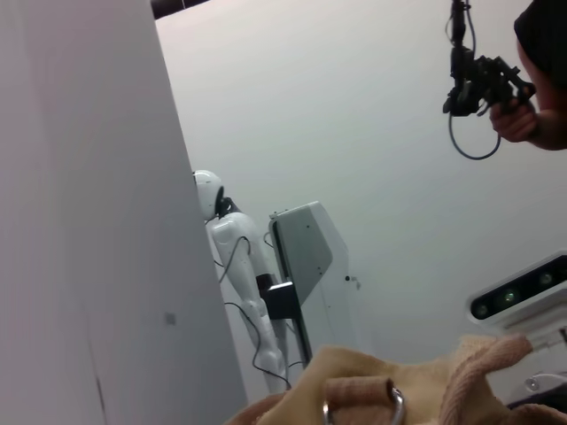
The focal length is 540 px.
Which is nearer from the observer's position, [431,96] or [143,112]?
[143,112]

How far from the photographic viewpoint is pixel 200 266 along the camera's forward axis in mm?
1148

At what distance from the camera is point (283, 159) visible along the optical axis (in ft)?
8.91

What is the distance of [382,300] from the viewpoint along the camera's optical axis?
258.8cm

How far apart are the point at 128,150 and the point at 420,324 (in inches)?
74.88

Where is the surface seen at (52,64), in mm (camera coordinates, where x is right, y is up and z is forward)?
(-367, 247, 892)

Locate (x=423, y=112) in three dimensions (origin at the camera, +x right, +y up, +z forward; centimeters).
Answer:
(69.1, 48.0, 255.5)

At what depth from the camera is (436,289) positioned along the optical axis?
8.269 feet

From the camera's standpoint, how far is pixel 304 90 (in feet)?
8.85

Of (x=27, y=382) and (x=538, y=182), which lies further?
(x=538, y=182)

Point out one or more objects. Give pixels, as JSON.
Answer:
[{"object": "ring", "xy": [363, 410]}]

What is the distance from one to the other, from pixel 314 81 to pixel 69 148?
1971mm

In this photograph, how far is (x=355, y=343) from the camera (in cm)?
206.5

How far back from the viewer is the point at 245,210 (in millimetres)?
2762

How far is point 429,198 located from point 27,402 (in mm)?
2169

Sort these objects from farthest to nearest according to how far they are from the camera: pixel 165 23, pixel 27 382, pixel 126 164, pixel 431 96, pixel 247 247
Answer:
pixel 165 23 > pixel 431 96 > pixel 247 247 > pixel 126 164 > pixel 27 382

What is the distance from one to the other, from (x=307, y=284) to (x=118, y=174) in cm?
124.5

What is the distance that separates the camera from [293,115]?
2.71 m
